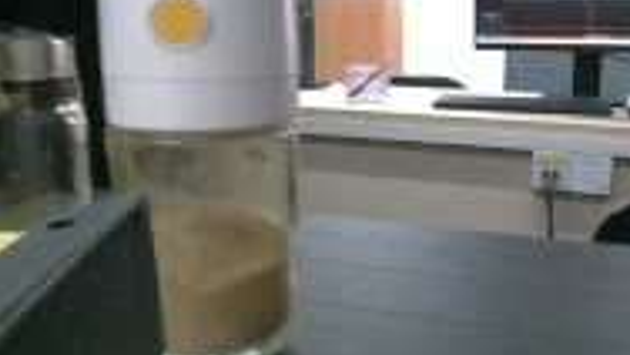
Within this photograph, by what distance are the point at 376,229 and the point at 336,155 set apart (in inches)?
52.73

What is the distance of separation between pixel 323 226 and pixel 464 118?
1.23m

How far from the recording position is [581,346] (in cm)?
24.9

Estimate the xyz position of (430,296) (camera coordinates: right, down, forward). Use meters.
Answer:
(0.049, 0.050, 0.300)

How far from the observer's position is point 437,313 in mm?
284

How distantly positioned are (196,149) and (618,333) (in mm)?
165

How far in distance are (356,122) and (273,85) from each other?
1466mm

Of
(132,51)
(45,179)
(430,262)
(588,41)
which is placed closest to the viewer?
(132,51)

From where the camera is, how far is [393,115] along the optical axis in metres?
1.65

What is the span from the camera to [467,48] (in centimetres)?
464.9

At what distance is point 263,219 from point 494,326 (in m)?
0.10

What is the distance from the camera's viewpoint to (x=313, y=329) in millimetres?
275

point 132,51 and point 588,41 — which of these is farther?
point 588,41

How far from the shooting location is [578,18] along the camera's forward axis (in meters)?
1.76

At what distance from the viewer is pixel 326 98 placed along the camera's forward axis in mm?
1898

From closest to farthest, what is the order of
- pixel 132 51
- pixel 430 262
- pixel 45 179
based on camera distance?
pixel 132 51 < pixel 45 179 < pixel 430 262

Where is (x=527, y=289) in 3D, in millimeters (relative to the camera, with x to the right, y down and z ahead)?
(92, 48, 303)

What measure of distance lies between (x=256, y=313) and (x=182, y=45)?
3.37 inches

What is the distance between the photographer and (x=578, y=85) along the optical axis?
1.88m

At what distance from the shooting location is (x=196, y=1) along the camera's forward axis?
208 mm

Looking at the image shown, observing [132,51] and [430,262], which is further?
[430,262]

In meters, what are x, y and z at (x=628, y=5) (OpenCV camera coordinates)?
(0.776, -0.430, 1.702)
